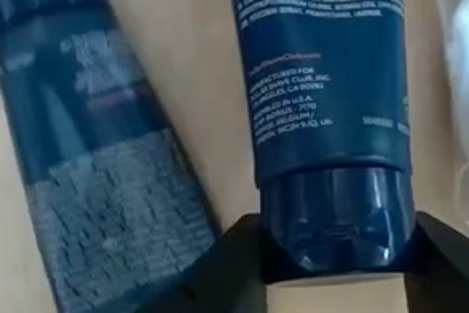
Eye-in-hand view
Query: Find the true width of the cap. Measure in m.
Result: Approx. 0.017m.
Query: how long is the thing, the cap
Measure in m.
Result: Approx. 0.025m.
Query: The cap is how far from the camera in m?
Result: Approx. 0.085m.
